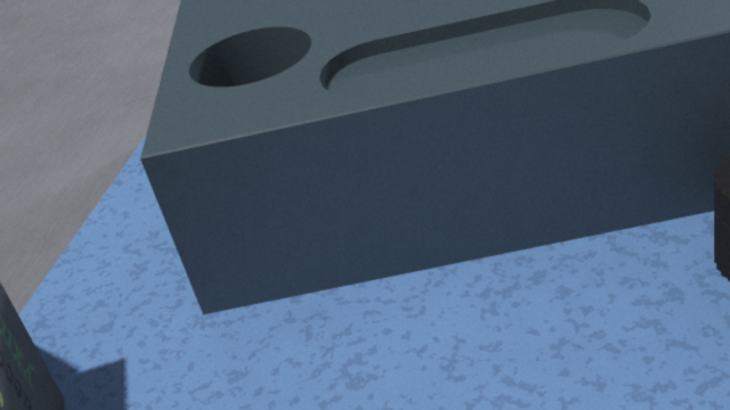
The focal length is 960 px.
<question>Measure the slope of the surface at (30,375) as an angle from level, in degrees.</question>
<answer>90 deg</answer>
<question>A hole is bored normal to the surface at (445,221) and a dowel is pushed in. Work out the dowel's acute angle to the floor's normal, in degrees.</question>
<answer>90 deg</answer>
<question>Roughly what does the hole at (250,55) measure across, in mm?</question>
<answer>40 mm</answer>
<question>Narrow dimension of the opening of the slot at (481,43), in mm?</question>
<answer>35 mm</answer>
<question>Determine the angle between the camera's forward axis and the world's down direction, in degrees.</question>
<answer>56 deg</answer>
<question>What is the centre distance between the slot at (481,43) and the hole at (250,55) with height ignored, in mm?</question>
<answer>74 mm</answer>
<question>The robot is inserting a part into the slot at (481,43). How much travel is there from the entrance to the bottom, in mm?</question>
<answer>5 mm</answer>
